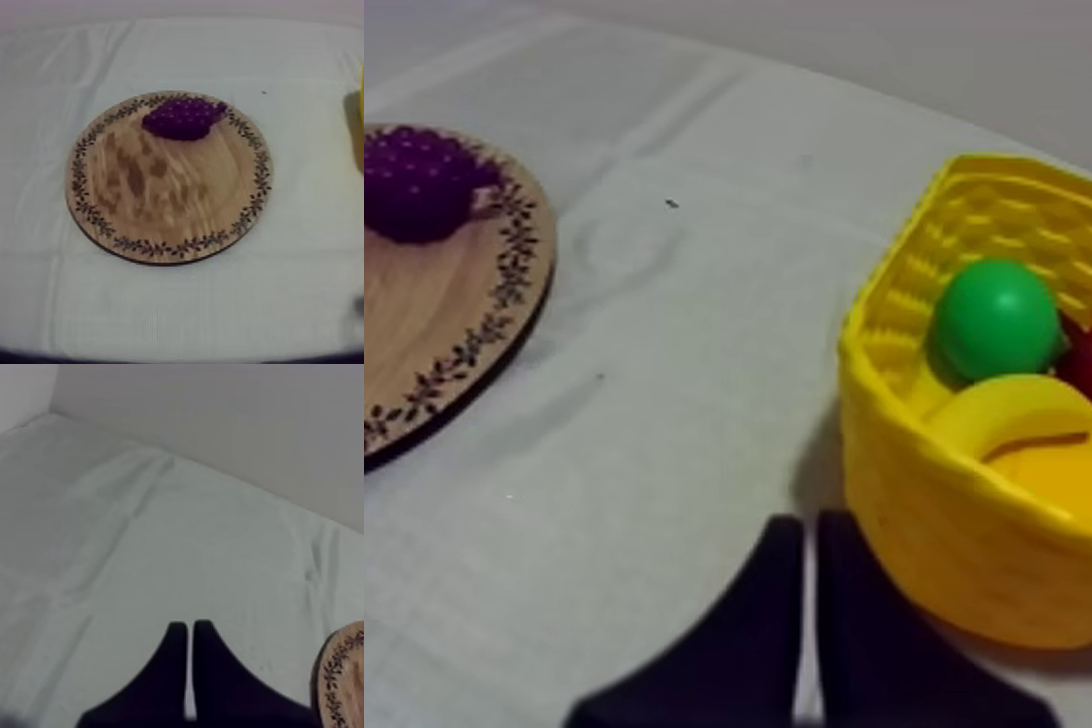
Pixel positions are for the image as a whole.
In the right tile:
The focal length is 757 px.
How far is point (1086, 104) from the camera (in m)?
0.577
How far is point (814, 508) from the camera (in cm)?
31.6
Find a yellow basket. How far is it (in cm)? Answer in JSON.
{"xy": [1079, 565], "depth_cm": 21.3}
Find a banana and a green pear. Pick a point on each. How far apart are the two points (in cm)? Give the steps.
Banana: pixel (1011, 415), depth ≈ 34.2 cm
Green pear: pixel (997, 320), depth ≈ 35.2 cm
Gap across the image ≈ 4.5 cm
Depth gap = 35.2 − 34.2 = 1.0 cm
Straight-line distance = √(gap across the image² + depth gap²) = √(4.5² + 1.0²) = 4.6 cm
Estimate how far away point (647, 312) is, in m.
0.376
